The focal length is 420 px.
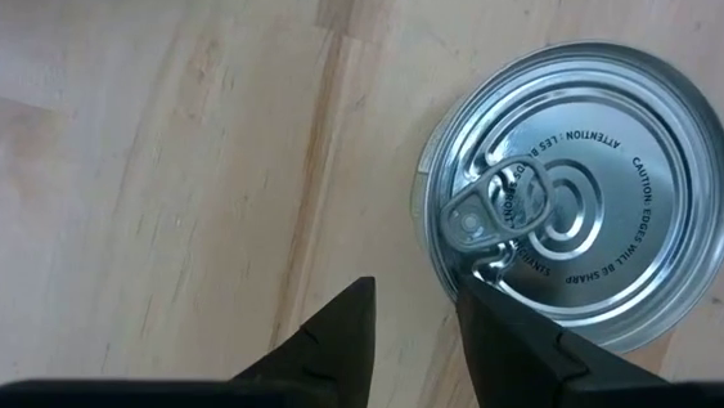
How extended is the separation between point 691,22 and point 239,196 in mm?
164

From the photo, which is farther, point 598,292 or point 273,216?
point 273,216

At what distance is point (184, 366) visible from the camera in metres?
0.14

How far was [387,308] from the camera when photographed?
144 millimetres

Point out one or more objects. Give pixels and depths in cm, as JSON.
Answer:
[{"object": "pull-tab lid", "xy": [572, 234], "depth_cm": 11.5}]

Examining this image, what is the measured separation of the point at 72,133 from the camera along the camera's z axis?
0.447 feet

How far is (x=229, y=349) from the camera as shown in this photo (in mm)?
143

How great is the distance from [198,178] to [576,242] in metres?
0.12

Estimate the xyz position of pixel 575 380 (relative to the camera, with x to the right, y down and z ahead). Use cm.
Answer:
(3.0, 2.5, 5.6)

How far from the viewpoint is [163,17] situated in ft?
0.44

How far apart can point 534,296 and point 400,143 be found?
0.06 m

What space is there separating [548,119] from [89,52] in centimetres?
14.0

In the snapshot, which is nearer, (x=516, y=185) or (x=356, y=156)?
(x=516, y=185)

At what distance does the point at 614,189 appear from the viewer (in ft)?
0.37

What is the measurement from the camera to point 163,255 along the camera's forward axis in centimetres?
14.0

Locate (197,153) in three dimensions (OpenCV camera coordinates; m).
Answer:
(-0.053, -0.016, 0.138)

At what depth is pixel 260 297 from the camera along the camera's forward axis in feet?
0.47
